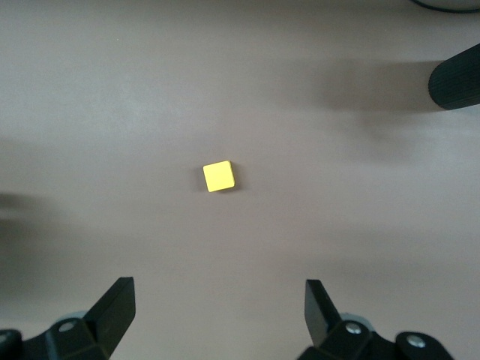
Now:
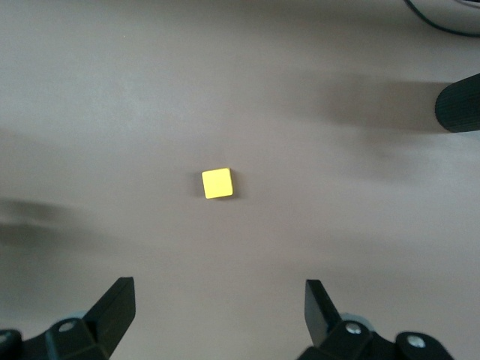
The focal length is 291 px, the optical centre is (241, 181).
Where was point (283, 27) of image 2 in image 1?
[272, 18]
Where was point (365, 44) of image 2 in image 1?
[355, 29]
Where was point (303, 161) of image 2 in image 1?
[301, 149]
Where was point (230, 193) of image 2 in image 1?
[232, 185]
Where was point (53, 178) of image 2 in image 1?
[59, 183]
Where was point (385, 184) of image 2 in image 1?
[384, 165]
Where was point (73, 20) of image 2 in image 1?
[67, 28]
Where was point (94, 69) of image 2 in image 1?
[90, 74]
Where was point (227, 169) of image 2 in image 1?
[228, 162]
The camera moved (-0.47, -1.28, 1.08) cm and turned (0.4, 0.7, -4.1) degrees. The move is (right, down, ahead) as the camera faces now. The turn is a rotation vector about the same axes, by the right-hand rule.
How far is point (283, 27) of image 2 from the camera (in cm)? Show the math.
Same point in image 1: (272, 18)
Lens distortion: small
With the camera's turn undone = (272, 18) rotated by (-0.4, -0.7, 4.1) degrees = (280, 23)
Disparity in y = 23 - 27 = -4 px, too small to triangulate
Estimated depth ~ 55.2 cm
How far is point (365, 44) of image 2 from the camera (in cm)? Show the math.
Same point in image 1: (355, 29)
Lens distortion: small
With the camera's turn undone = (355, 29) rotated by (-0.4, -0.7, 4.1) degrees = (361, 41)
Disparity in x = 361 - 365 = -4 px, too small to triangulate
Estimated depth ~ 55.0 cm
